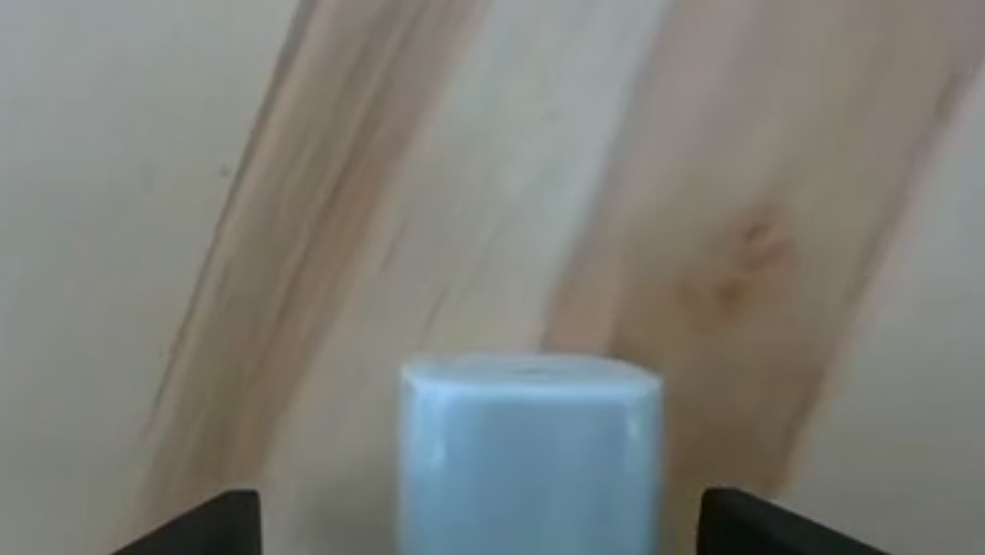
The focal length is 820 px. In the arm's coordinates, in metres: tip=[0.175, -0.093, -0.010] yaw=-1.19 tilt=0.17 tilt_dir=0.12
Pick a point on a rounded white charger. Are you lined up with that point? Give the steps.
Rounded white charger: pixel (525, 520)
Where the gripper would land: (488, 517)
Gap right in the image ≈ 0.000 m
Gap up in the image ≈ 0.009 m
Image right, in the arm's axes = (cos(yaw), sin(yaw)) = (cos(-1.19), sin(-1.19)) = (0.372, -0.928)
Image up, in the arm's axes = (-sin(yaw), cos(yaw)) = (0.928, 0.372)
Move = gap right * image right + gap up * image up = 0.000 * (0.372, -0.928) + 0.009 * (0.928, 0.372) = (0.008, 0.003) m
New position = tip + move = (0.175, -0.093) + (0.008, 0.003) = (0.183, -0.090) m
Distance to move = sqrt(0.008^2 + 0.003^2) = 0.009 m
Lined up (within 0.02 m)? 0.009 < 0.02, so yes
